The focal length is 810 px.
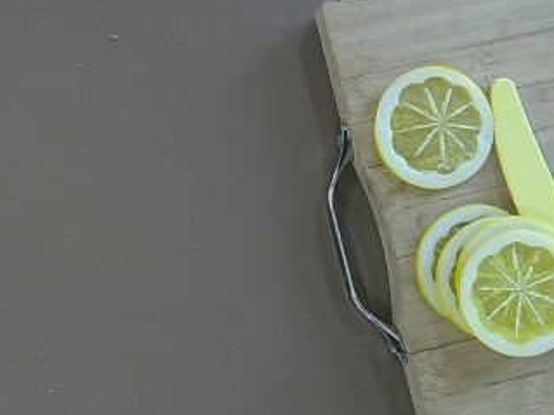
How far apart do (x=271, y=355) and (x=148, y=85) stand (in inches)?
5.64

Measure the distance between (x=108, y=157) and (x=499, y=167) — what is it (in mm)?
187

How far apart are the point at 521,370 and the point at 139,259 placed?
0.611 feet

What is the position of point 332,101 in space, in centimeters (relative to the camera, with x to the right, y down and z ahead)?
(2.7, -5.3, 40.4)

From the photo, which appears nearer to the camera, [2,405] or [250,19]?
[2,405]

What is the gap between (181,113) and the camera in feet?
1.29

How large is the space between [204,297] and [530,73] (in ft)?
0.64

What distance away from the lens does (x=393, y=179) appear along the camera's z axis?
0.39 metres

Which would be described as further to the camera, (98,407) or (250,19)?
(250,19)

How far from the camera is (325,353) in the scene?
0.39 meters

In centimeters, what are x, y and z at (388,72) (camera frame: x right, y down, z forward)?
(5.3, -6.6, 39.6)

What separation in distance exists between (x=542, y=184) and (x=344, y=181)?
92 mm

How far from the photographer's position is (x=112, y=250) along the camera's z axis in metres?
0.38

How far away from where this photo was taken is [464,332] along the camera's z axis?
387 mm

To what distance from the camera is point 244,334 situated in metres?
0.39

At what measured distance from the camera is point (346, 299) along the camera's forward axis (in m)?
0.40

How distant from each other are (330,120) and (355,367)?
0.12 metres

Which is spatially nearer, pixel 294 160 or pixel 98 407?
pixel 98 407

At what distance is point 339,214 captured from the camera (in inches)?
15.71

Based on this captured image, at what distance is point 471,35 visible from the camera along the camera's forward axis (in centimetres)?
40.5

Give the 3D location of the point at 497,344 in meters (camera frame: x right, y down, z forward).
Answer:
(0.098, 0.061, 0.373)
